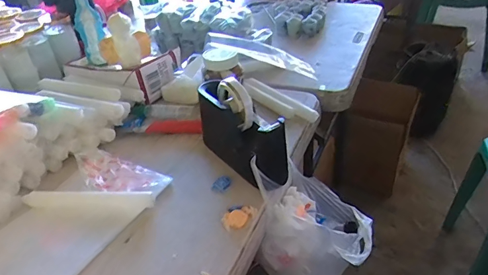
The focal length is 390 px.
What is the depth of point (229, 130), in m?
0.568
